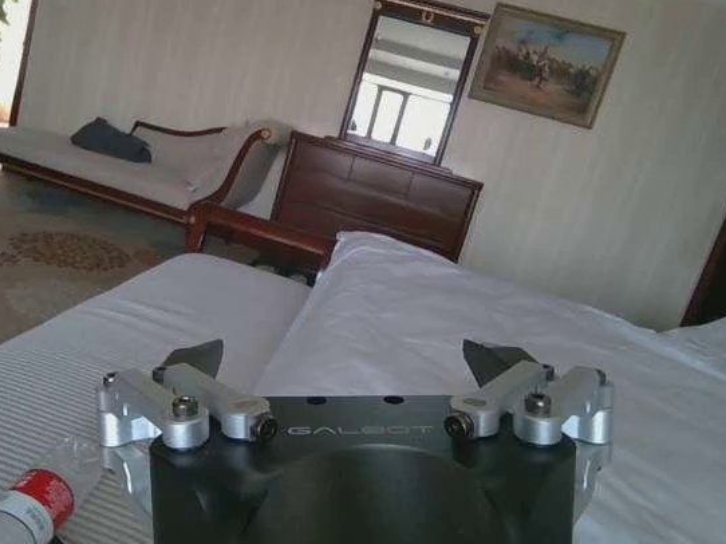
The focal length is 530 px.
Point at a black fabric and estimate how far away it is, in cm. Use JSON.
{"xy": [97, 136], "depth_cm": 339.6}
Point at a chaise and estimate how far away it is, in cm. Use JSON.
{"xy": [220, 165], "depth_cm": 300.0}
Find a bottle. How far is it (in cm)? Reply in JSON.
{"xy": [52, 489], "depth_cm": 49.7}
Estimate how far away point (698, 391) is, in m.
0.998
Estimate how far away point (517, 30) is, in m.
3.314
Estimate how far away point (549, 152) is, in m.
3.398
